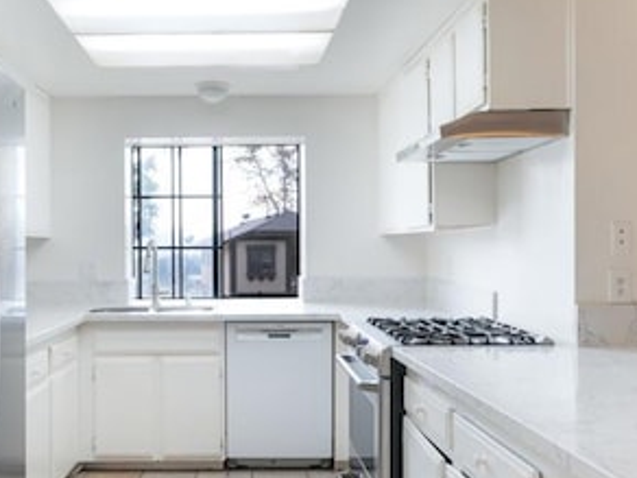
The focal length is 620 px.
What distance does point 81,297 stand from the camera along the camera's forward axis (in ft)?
13.0

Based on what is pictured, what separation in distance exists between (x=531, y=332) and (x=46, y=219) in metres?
2.87

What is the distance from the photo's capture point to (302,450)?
3638 millimetres

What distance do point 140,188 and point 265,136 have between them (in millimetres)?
947

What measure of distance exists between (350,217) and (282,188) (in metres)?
0.53

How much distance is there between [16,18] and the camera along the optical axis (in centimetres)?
251

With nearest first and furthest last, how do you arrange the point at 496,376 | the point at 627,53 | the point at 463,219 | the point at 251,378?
the point at 496,376
the point at 627,53
the point at 463,219
the point at 251,378

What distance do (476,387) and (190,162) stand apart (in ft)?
10.1

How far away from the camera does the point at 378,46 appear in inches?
125

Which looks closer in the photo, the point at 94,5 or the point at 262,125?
the point at 94,5

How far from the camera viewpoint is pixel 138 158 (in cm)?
424

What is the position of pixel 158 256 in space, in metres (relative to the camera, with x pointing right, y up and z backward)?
(-1.13, -0.12, -4.23)

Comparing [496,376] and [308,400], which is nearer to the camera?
[496,376]

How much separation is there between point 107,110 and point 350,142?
1624mm

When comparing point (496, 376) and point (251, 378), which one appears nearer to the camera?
point (496, 376)

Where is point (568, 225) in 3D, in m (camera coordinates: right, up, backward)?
(0.88, 0.04, -2.42)

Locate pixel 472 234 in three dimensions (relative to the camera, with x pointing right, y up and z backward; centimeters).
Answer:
(77, 2, -338)

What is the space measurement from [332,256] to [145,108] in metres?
1.59

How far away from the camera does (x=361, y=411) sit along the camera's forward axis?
107 inches

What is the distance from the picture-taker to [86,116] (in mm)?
3977

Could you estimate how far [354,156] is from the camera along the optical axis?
4.22 m

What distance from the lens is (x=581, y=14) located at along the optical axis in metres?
2.40

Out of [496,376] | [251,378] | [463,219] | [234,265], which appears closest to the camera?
[496,376]
